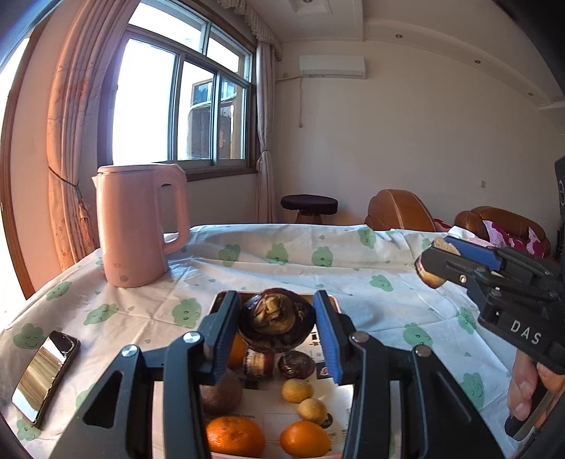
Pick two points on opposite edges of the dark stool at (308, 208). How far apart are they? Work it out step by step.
True size ≈ 53.6 cm
Endpoints: (284, 208), (337, 210)
Apparent size = √((337 − 284)² + (210 − 208)²) = 53 px
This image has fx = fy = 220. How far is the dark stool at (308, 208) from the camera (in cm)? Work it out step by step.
Depth = focal length × true size ÷ apparent size = 220 × 53.6 ÷ 53 = 222.5 cm
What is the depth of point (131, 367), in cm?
5.4
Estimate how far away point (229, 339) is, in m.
0.088
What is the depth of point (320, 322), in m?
0.099
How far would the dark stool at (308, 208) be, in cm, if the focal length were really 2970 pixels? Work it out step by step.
Depth = focal length × true size ÷ apparent size = 2970 × 53.6 ÷ 53 = 3003.6 cm
